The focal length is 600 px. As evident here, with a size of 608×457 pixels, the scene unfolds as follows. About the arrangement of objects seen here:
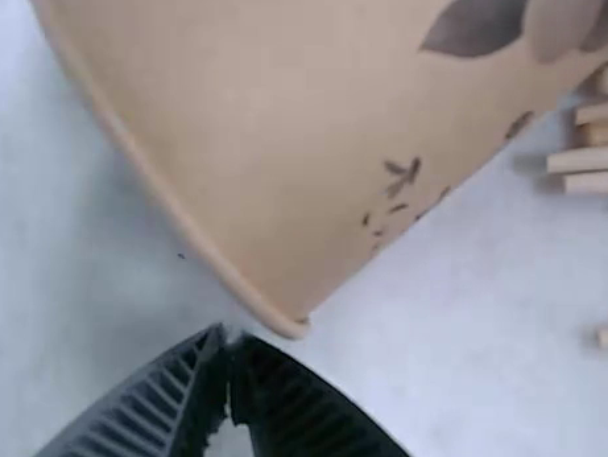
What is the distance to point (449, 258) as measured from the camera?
0.412 ft

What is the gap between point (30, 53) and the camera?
0.462ft

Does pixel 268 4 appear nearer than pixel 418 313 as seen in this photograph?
Yes

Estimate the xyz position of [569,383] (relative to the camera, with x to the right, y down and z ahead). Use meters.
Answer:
(0.051, 0.030, 0.121)

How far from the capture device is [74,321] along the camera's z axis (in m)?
0.14

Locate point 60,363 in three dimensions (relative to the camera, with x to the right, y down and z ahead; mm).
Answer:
(-58, 32, 138)

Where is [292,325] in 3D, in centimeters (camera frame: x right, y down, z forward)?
(-0.2, 1.4, 8.8)

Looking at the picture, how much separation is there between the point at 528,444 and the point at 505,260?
36mm

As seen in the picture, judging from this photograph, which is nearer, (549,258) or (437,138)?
(437,138)

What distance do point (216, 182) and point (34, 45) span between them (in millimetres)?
92

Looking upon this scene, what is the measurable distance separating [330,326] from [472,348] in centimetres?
2.9

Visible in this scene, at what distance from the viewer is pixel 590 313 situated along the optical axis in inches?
4.77

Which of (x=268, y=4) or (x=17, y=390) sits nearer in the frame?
(x=268, y=4)

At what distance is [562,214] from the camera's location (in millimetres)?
122

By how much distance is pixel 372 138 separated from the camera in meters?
0.08

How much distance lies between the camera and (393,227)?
0.312 ft

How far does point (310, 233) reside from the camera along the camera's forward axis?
3.35 inches

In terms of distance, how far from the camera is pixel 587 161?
0.375 ft

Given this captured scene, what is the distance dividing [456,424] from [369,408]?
17mm

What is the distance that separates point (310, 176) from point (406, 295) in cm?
5.4

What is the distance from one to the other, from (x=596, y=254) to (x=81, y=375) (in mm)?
113
